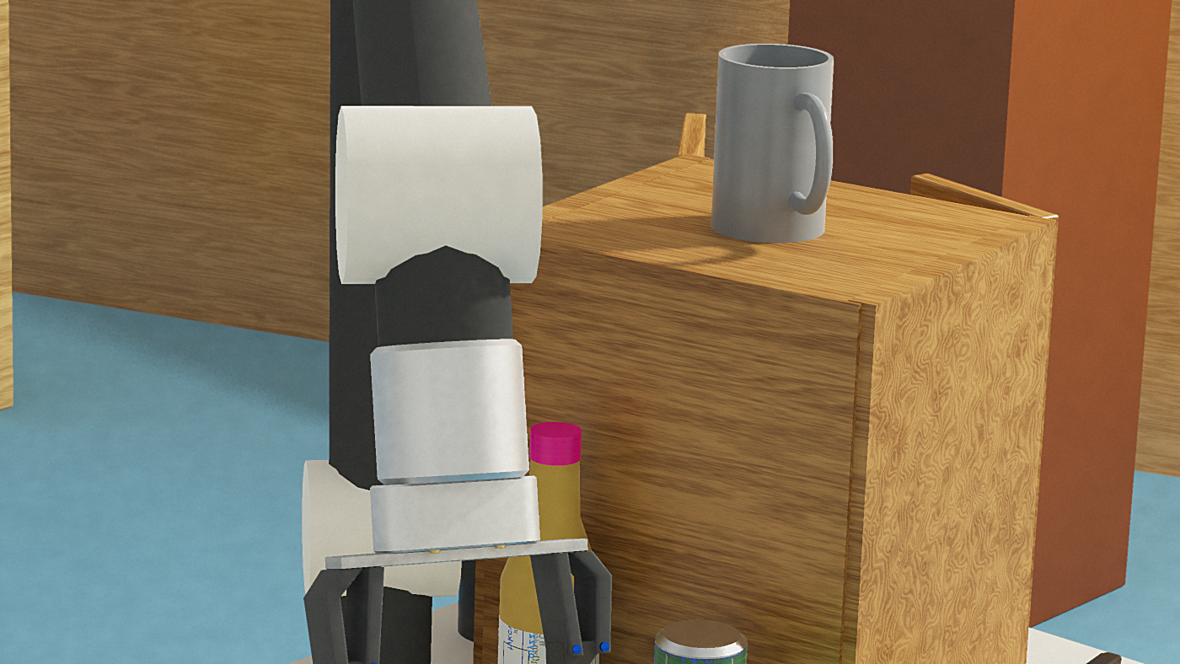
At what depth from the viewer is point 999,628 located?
2.312 metres

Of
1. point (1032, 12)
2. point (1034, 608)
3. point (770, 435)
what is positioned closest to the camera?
point (770, 435)

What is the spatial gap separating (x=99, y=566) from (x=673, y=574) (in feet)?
8.502

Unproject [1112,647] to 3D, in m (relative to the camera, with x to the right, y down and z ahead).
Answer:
(0.640, 0.386, 4.537)

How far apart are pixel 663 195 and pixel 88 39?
3501 millimetres

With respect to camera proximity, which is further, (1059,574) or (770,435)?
(1059,574)

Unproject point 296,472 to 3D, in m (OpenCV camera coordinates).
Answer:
(-0.401, 0.192, 5.065)

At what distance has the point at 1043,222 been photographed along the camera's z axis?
7.435ft

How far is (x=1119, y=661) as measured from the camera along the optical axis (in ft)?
8.038

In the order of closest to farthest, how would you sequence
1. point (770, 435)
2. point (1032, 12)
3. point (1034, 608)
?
point (770, 435)
point (1032, 12)
point (1034, 608)

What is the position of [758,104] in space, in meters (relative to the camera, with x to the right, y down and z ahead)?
(0.099, -0.133, 2.179)

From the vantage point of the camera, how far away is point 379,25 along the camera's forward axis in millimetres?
1829

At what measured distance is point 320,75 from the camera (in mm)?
5544

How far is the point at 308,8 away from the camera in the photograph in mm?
5524

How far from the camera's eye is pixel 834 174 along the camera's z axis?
14.705 ft

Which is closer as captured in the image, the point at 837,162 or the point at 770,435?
the point at 770,435

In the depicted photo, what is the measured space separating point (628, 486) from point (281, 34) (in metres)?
3.437

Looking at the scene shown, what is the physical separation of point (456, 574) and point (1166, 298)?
9.982 ft

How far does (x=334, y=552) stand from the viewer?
218.6 centimetres

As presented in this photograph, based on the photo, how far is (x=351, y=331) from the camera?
218.6cm

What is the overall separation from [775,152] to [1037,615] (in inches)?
97.88

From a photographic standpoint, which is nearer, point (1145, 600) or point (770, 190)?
point (770, 190)

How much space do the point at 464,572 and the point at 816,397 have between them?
425 mm
